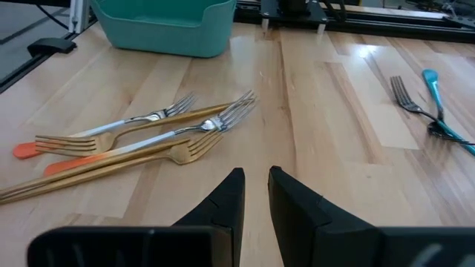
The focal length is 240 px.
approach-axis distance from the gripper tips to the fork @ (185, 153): 10.9 centimetres
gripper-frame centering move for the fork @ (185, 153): 5.8 centimetres to the left, then 3.9 centimetres down
